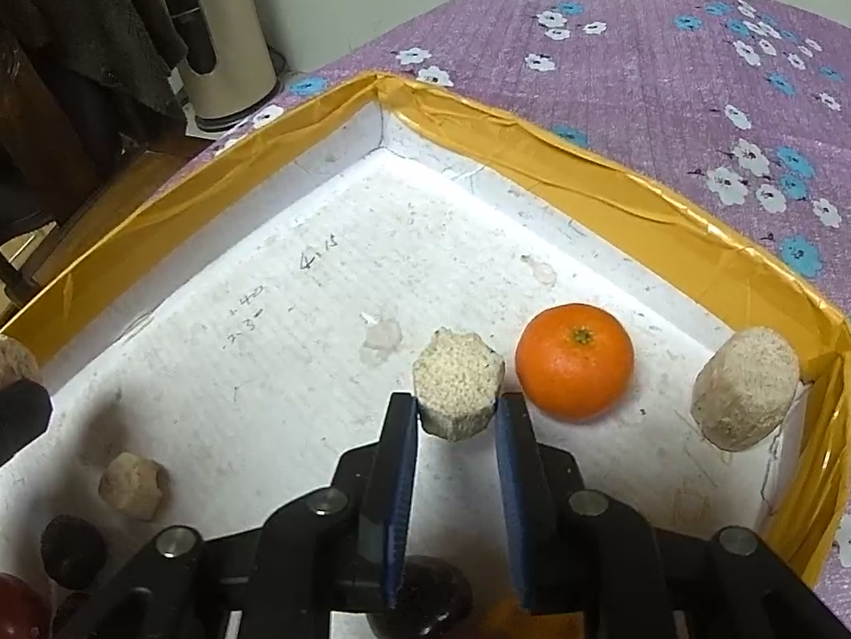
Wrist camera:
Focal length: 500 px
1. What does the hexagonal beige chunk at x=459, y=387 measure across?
about 2.2 centimetres
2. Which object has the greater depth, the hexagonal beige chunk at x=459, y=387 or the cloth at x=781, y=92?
the cloth
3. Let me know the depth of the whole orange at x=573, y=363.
about 12.9 centimetres
